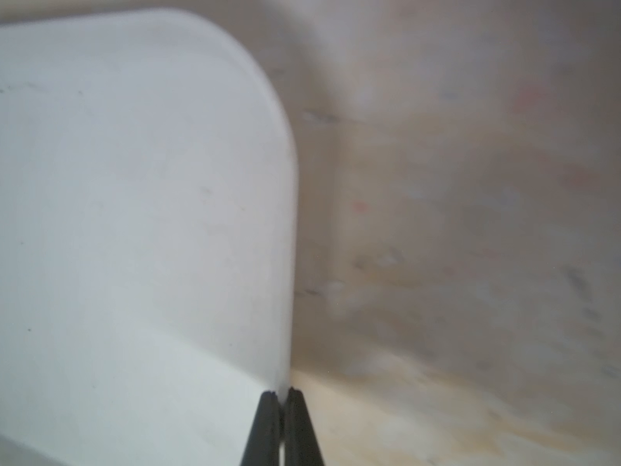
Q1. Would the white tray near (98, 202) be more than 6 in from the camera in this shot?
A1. No.

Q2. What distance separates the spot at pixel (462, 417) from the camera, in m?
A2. About 0.095 m.

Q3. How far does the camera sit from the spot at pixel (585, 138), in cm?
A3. About 6.9 cm.

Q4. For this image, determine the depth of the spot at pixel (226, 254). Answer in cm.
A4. About 8.8 cm.

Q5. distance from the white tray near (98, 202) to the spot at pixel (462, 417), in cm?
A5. About 15.5 cm.

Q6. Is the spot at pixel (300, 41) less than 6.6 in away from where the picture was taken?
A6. Yes.

